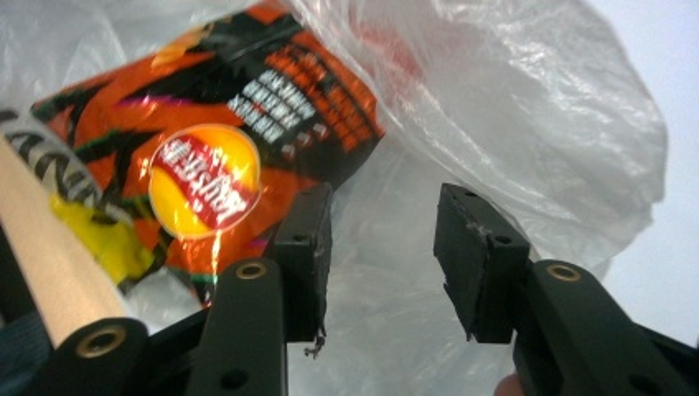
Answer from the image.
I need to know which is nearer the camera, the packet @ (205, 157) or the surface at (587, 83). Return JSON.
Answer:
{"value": "packet @ (205, 157)"}
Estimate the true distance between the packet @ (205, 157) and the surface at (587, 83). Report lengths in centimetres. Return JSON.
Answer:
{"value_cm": 25.3}
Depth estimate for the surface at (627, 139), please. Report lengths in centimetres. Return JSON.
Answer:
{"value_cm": 21.8}
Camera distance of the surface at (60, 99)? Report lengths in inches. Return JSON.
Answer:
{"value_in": 6.9}
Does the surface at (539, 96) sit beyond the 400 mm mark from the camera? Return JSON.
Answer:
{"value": false}
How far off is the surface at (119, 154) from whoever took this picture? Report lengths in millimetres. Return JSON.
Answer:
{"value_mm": 150}
